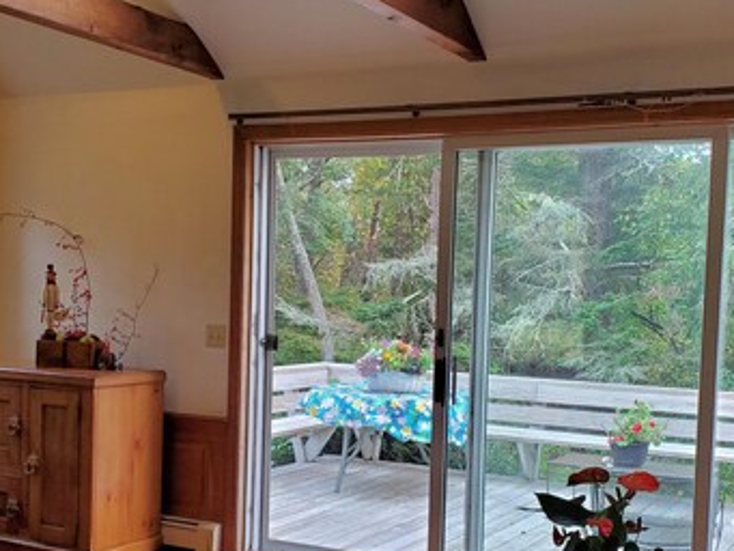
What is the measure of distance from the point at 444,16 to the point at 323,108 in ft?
2.94

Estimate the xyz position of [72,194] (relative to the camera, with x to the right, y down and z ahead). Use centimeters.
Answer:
(-154, -42, 531)

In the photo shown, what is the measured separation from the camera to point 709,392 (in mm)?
3741

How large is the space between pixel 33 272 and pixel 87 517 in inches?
61.1

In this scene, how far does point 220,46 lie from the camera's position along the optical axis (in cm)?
469

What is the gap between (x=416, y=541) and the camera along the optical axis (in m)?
4.90

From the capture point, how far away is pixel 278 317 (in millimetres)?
4910

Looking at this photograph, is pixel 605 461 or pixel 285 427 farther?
pixel 285 427

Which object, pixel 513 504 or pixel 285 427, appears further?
pixel 285 427

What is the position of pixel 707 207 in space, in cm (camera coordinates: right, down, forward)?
(132, -26, 381)

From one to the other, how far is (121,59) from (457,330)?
217cm

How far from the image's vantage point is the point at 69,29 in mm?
4137

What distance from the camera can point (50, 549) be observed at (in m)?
4.57

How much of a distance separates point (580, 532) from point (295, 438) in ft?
10.9

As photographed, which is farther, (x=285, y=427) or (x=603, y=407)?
(x=285, y=427)

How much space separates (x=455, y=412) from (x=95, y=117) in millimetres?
2466

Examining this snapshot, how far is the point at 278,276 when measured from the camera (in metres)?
4.92

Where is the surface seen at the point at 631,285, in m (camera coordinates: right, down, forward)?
(1.08, 0.04, 3.99)

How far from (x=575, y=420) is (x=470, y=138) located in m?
1.28

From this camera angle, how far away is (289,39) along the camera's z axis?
449 cm

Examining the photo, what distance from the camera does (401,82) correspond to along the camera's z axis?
4.43m
